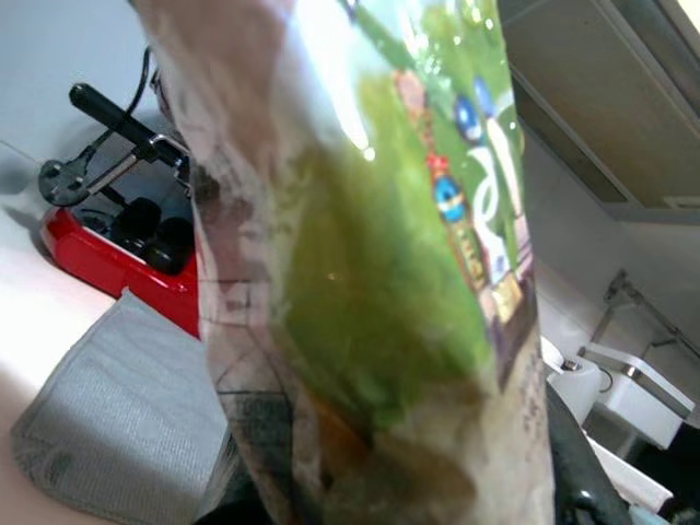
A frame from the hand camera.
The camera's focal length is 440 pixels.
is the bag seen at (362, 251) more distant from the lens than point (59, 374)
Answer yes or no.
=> no
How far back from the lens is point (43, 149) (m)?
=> 0.570 m
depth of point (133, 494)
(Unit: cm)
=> 18.9 cm
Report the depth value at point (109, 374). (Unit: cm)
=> 27.3 cm
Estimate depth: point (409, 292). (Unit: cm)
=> 5.3 cm
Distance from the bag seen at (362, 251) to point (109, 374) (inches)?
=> 10.9 in
